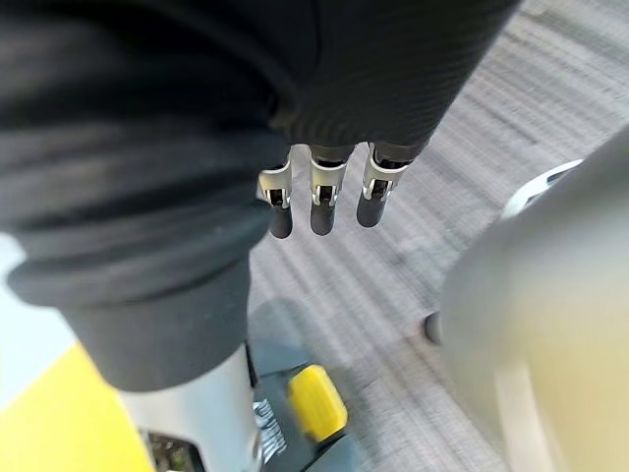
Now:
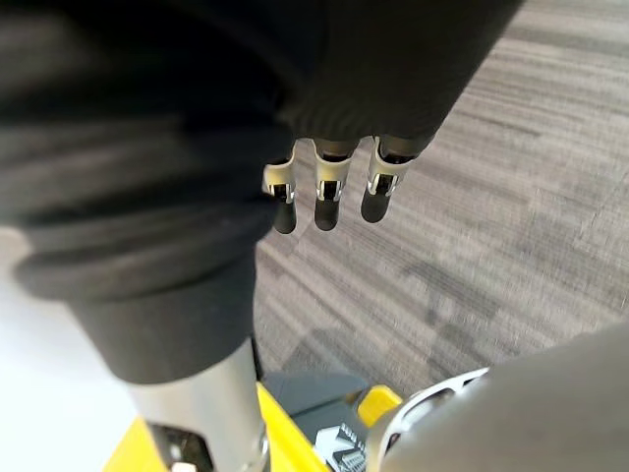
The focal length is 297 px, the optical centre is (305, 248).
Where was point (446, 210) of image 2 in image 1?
[422, 198]
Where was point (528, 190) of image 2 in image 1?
[505, 196]
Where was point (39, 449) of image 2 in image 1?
out of view
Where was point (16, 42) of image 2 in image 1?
on the gripper
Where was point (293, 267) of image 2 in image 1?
hidden
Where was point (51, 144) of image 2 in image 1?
on the gripper
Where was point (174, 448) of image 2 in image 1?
on the gripper
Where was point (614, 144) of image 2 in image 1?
hidden
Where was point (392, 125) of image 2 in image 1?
on the gripper
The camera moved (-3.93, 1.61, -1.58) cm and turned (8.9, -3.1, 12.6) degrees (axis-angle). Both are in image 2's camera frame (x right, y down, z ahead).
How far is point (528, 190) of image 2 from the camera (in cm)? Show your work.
Same point in image 1: (505, 196)
Lens distortion: small
Without the rotation = (505, 196) rotated by (-8.9, 3.1, -12.6) degrees = (512, 197)
Shift in x = 512 - 528 = -16 px
Pixels from centre = 512 - 305 = 207 px
Depth = (focal length · move right - pixels from centre · move ahead) / shift = (297 · (-3.93) - 207 · (-1.58)) / (-16) = (-1167.21 - (-327.06)) / (-16) = -840.15 / (-16) = 52.5 cm
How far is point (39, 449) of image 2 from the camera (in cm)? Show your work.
Same point in image 1: out of view, so can't triangulate
Estimated depth ≈ 42.7 cm
